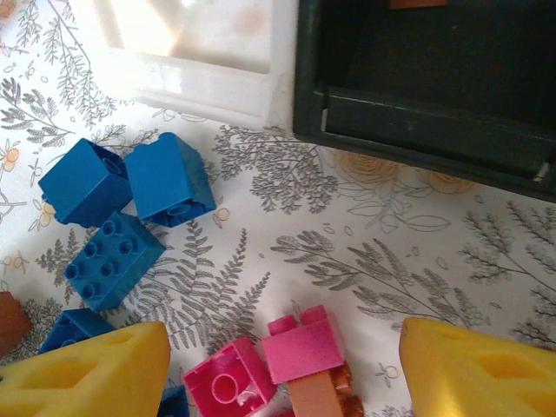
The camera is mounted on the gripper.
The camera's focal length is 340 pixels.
If the gripper were lined up over the small bright pink plastic brick seen at column 230, row 386 but meant to reach the small orange-brown plastic brick seen at column 323, row 394, which way should it shift in the image, right or left?
=> Right
If the camera image is displayed rotated a half-turn, which side, right or left, would the small bright pink plastic brick seen at column 230, row 386 be on relative to the small orange-brown plastic brick seen at column 323, row 394?
=> Right
